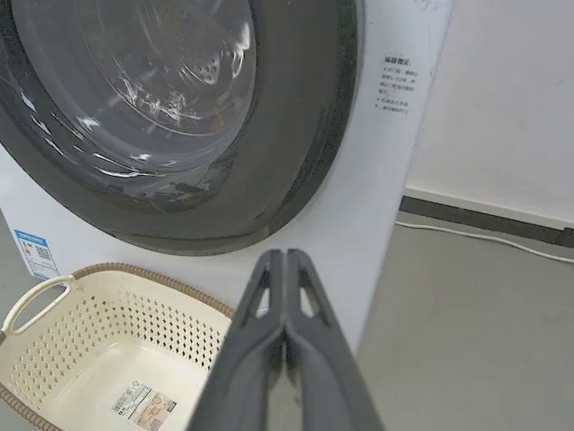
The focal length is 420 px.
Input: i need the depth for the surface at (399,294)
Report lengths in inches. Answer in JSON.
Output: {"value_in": 32.3}
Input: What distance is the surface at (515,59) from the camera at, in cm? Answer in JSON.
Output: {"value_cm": 79.6}
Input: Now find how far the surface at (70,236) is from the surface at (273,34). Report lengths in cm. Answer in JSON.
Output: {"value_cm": 47.9}
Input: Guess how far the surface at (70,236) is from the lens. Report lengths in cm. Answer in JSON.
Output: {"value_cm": 64.7}
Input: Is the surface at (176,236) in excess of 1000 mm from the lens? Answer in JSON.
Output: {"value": false}
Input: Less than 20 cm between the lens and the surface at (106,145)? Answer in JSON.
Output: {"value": false}
